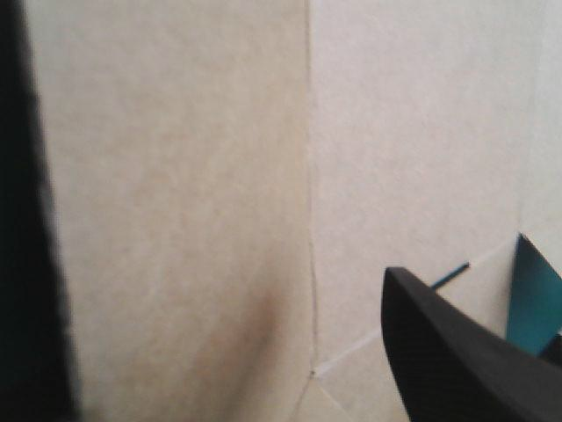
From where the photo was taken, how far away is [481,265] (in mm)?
248

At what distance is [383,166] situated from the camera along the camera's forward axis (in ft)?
0.59

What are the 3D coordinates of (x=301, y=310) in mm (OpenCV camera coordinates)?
(9, 45, 160)

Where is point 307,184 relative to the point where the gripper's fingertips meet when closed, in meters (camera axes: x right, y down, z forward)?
(0.009, -0.033, 0.033)

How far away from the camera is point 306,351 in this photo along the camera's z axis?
16.8 cm

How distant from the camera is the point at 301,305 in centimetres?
16.0

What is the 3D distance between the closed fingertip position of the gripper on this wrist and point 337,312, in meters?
0.06

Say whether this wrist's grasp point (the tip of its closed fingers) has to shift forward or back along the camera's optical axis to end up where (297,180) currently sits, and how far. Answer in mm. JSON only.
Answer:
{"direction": "forward", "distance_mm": 29}

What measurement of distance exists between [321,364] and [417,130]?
0.349ft

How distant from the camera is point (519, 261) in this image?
0.28m

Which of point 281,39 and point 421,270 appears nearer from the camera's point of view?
point 281,39

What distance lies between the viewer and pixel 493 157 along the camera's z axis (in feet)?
0.78

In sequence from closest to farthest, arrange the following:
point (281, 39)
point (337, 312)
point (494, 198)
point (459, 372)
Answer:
point (459, 372) → point (281, 39) → point (337, 312) → point (494, 198)

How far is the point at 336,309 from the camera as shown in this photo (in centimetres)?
17.4

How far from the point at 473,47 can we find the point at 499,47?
0.03m

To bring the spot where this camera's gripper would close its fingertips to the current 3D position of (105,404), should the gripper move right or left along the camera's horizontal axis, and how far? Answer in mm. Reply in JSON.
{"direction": "left", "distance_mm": 29}

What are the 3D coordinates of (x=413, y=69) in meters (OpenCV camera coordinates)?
(0.057, -0.050, 0.182)

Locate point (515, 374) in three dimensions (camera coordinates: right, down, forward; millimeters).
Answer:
(37, 29, 68)

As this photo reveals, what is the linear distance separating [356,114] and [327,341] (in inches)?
3.54

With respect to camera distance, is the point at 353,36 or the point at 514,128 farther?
the point at 514,128

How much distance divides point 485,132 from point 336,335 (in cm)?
13.3

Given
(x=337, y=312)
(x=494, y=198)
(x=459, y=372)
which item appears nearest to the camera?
(x=459, y=372)

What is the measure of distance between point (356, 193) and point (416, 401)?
0.09 metres

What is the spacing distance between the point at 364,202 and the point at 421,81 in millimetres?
59

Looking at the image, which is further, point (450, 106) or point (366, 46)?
point (450, 106)

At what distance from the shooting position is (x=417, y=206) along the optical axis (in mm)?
200

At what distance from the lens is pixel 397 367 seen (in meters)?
0.11
